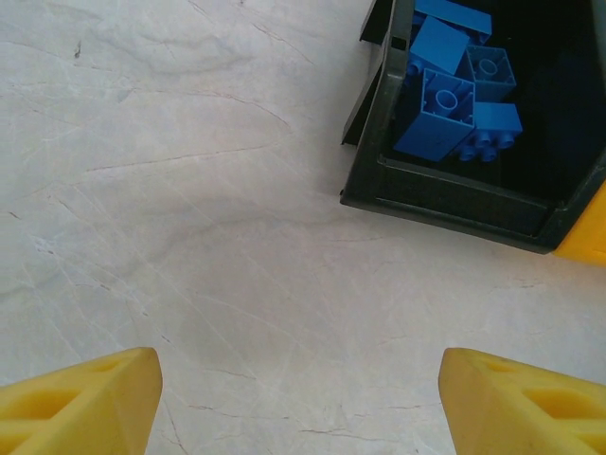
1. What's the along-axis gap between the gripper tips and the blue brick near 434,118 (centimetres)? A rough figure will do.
roughly 14 centimetres
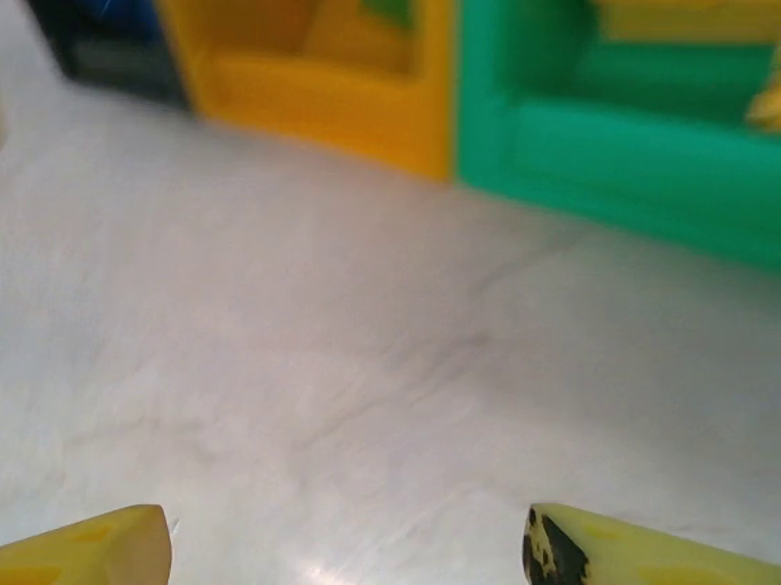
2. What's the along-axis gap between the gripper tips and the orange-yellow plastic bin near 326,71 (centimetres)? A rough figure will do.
roughly 13 centimetres
